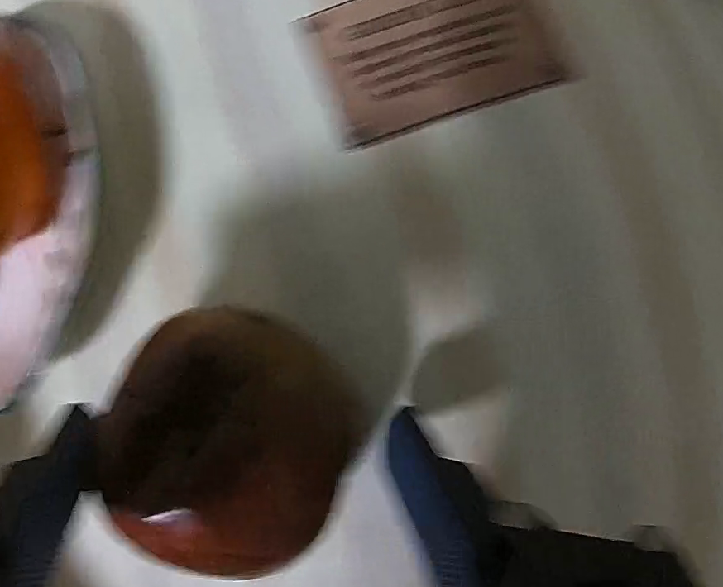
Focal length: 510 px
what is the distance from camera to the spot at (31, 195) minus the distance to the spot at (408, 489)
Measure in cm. The spot at (31, 195) sits deeper in the scene than the spot at (408, 489), by 2.2 cm.
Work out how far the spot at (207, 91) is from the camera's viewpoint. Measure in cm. In camera coordinates, the spot at (207, 91) has a depth of 15.2 cm.
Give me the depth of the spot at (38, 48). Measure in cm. The photo places the spot at (38, 48) at a depth of 12.8 cm.
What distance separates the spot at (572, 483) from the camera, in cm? From the lens, the spot at (572, 483) is about 13.6 cm away.
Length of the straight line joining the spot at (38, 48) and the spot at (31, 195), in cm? Measured point to point, the spot at (38, 48) and the spot at (31, 195) are 5.4 cm apart.
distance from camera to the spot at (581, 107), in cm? From where the picture was taken, the spot at (581, 107) is about 13.6 cm away.
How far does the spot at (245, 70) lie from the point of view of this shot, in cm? From where the picture was taken, the spot at (245, 70) is about 15.0 cm away.
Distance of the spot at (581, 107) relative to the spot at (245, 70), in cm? As the crow flies, the spot at (245, 70) to the spot at (581, 107) is 10.5 cm.
